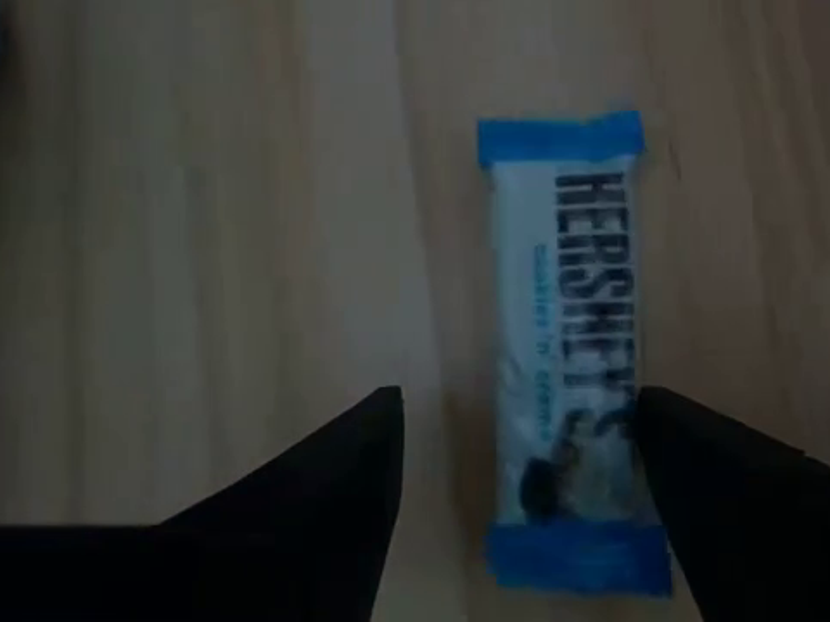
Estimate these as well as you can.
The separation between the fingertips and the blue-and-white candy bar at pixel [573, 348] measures 15 millimeters.
